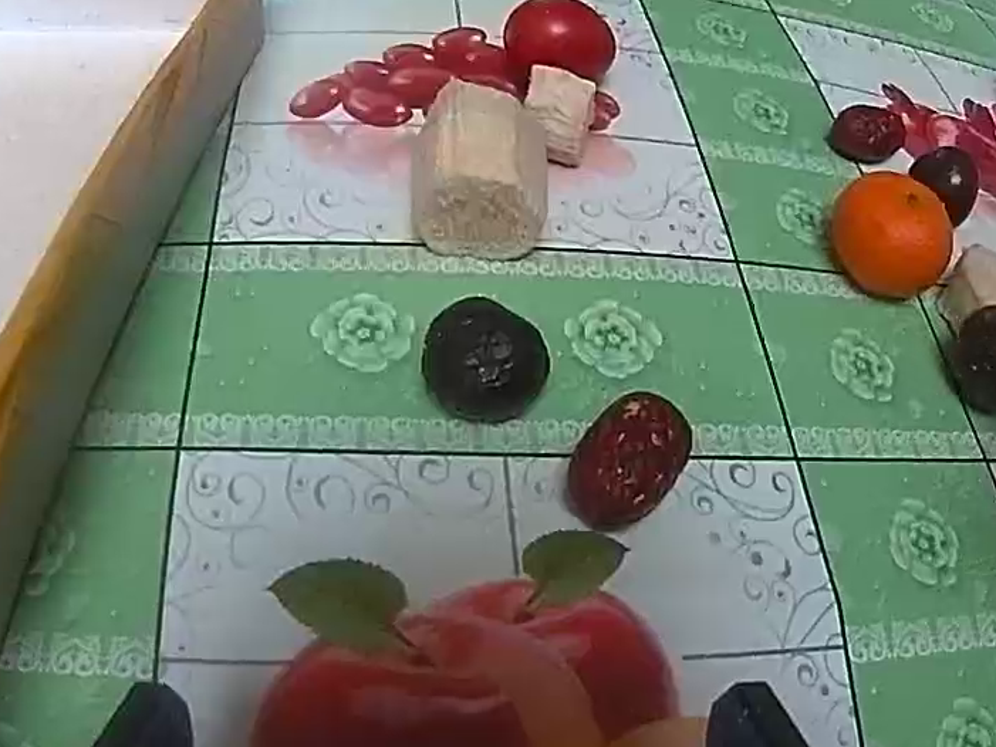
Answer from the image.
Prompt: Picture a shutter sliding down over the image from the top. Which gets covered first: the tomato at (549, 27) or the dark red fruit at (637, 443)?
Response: The tomato.

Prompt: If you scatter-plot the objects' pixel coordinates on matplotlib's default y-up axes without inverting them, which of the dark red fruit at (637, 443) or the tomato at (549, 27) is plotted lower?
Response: The tomato.

